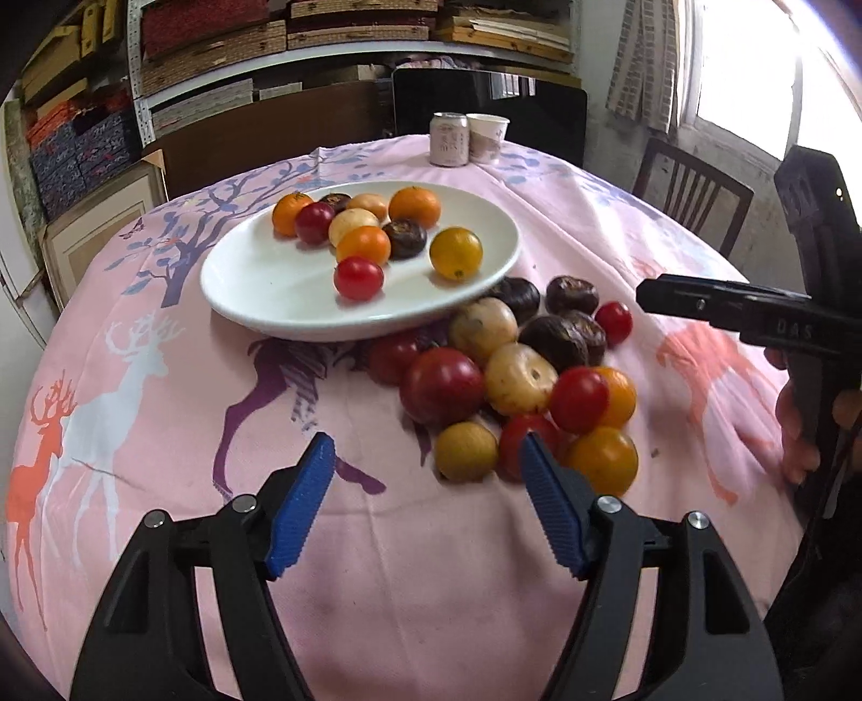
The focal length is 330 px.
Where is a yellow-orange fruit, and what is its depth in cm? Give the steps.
Location: (456, 253)
Edges: (456, 226), (456, 283)
Size in pixels = 283 - 226 = 57 px
True size ~ 4.0 cm
Distance = focal length * true size / size in pixels = 330 * 4.0 / 57 = 23.2 cm
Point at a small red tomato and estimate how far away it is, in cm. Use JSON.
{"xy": [359, 278], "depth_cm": 20.4}
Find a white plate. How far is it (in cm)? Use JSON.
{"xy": [254, 291], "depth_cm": 22.7}
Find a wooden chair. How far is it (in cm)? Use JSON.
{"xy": [690, 197], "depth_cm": 62.8}
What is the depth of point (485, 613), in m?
0.105
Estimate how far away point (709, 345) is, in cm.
20.7
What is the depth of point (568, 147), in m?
1.254
